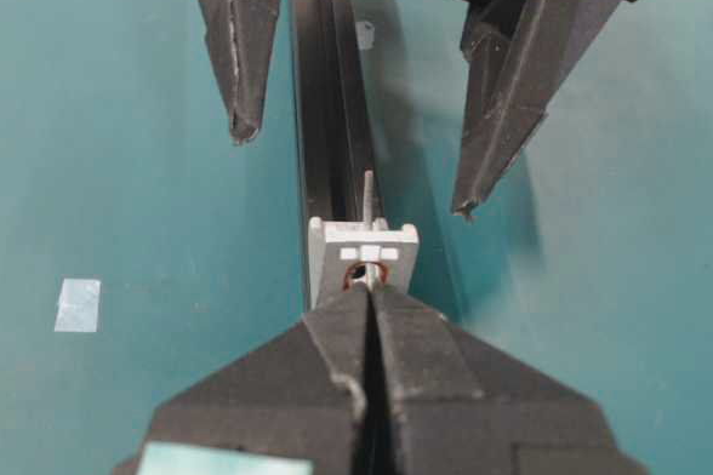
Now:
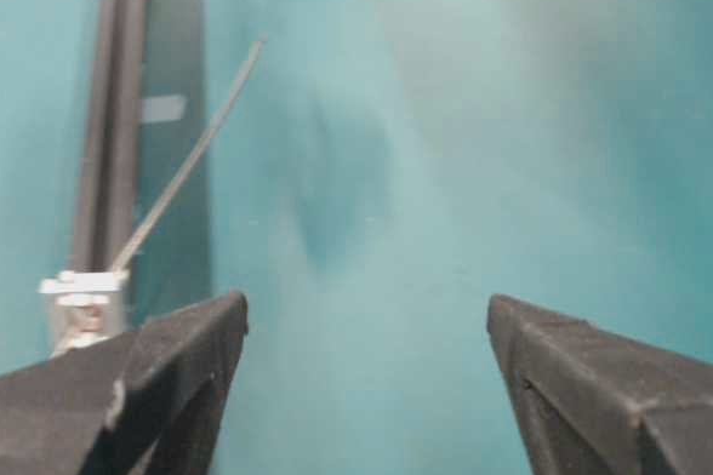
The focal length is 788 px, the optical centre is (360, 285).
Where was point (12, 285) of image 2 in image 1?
[208, 235]
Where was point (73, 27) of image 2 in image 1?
out of view
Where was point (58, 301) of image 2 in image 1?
[344, 253]
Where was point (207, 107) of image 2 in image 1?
[406, 34]
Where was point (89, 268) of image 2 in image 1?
[333, 215]
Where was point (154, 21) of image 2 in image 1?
out of view
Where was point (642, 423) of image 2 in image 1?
on the gripper
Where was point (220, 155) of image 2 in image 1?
[428, 91]
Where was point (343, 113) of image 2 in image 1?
hidden
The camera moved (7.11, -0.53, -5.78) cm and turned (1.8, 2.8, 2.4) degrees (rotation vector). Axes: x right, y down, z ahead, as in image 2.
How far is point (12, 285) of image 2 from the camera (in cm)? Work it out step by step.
In image 1: (208, 235)
Lens distortion: small
Without the rotation = (208, 235) rotated by (-1.8, -2.8, -2.4) degrees = (166, 267)
Parallax in x = 166 − 12 = 154 px
Pixels from centre = 166 − 360 = -194 px
Depth = (focal length × move right − pixels from centre × move ahead) ÷ parallax = (788 × 7.11 − (-194) × (-5.78)) ÷ 154 = (5602.68 − 1121.32) ÷ 154 = 4481.36 ÷ 154 = 29.1 cm
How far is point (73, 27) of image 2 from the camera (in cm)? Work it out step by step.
In image 1: out of view, so can't triangulate
Depth ≈ 39.9 cm
